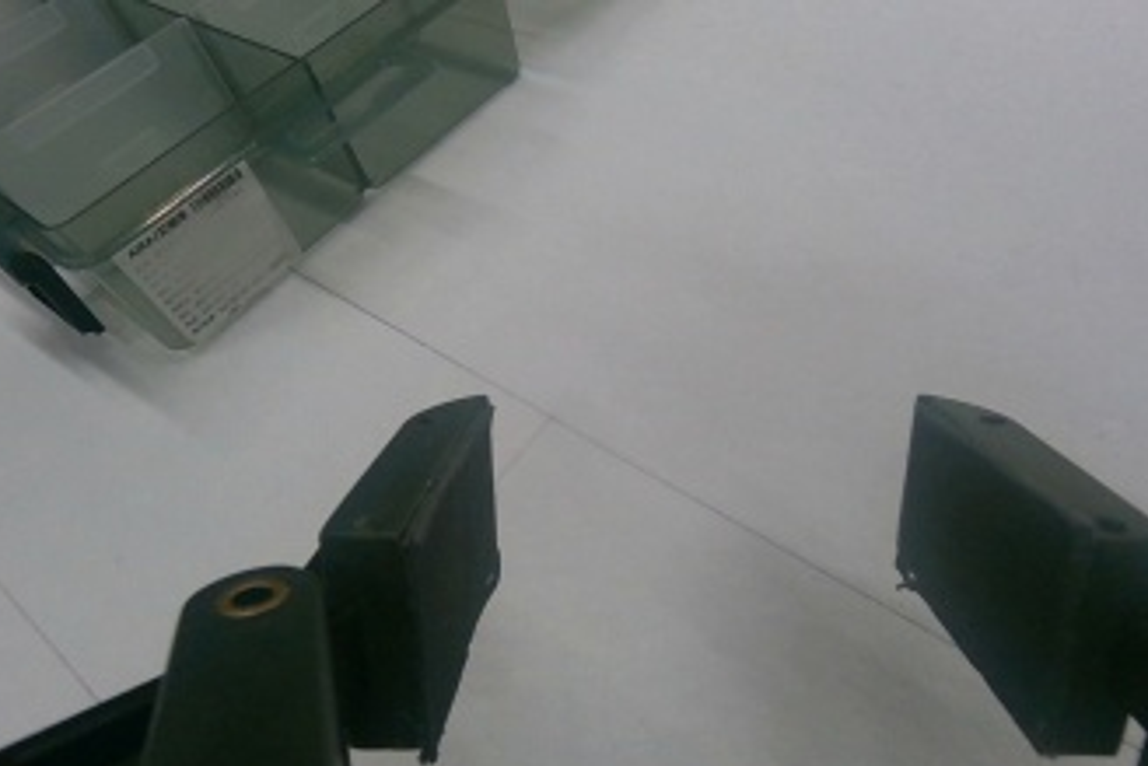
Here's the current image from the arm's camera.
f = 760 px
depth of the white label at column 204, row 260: 17.1 centimeters.
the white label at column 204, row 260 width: 3.4 centimeters.
